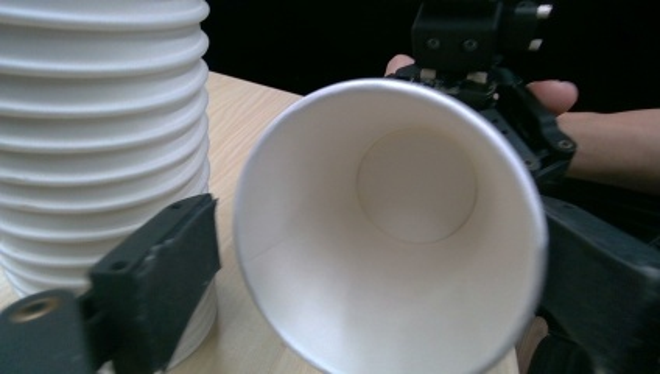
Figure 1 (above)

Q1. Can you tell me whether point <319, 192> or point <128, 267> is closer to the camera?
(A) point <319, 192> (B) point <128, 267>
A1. (B)

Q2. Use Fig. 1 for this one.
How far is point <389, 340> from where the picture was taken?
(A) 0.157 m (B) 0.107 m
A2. (B)

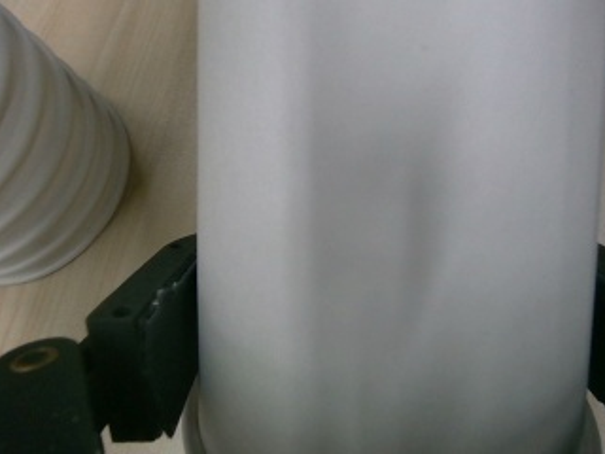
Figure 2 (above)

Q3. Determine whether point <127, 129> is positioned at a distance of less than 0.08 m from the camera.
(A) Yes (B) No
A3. (B)

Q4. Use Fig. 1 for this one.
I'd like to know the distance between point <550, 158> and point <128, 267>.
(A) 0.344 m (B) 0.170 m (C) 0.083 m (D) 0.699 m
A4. (B)

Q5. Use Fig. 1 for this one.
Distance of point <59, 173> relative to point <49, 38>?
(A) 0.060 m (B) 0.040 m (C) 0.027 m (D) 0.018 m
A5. (B)

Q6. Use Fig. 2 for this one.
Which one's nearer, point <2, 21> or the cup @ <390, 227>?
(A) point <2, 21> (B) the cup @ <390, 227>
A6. (B)

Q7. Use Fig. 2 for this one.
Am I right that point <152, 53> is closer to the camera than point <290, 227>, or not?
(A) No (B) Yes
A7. (A)

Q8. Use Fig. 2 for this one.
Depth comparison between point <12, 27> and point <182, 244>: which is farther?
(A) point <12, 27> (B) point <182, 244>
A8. (A)

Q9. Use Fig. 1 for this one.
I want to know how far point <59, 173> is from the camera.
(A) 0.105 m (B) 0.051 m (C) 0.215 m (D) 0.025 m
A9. (A)

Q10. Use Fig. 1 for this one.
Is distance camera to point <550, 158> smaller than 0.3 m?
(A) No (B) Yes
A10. (B)

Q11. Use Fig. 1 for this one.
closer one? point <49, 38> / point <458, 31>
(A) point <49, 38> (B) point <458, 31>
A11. (A)

